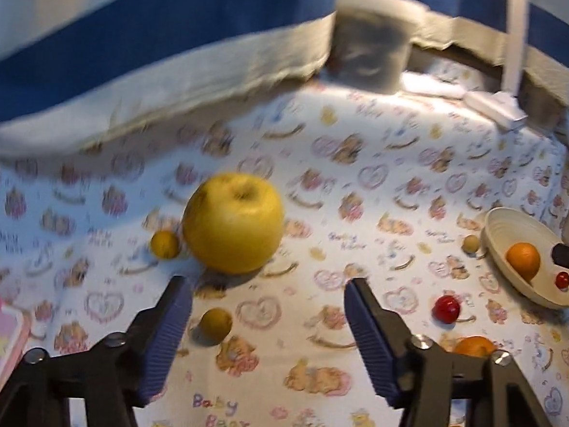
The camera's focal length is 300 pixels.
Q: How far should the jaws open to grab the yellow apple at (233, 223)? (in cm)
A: Around 8.4 centimeters
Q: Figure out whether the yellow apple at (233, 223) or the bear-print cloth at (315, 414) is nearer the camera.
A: The bear-print cloth
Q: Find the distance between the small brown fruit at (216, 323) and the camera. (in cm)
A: Around 19.8 centimeters
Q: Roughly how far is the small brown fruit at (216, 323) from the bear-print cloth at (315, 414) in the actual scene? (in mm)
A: Around 96 millimeters
